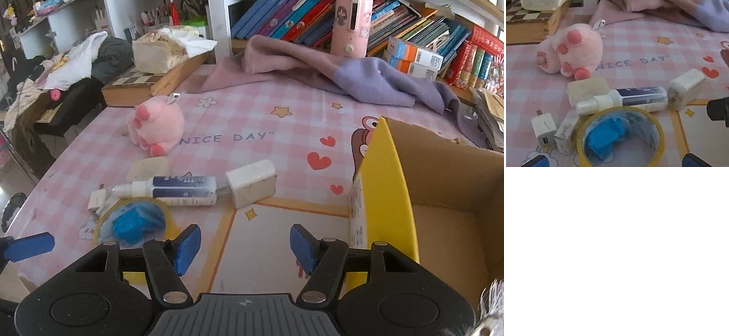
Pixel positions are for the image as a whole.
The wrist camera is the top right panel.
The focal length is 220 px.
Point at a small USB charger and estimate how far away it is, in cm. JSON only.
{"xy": [543, 132], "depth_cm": 22.6}
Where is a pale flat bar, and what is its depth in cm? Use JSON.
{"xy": [588, 89], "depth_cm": 27.6}
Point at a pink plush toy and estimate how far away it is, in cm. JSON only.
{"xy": [574, 51], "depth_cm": 29.6}
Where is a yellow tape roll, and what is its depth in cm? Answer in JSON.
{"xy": [620, 151], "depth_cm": 24.3}
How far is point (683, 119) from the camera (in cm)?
28.4
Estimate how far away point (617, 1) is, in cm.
48.0
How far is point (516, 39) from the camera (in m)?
0.394
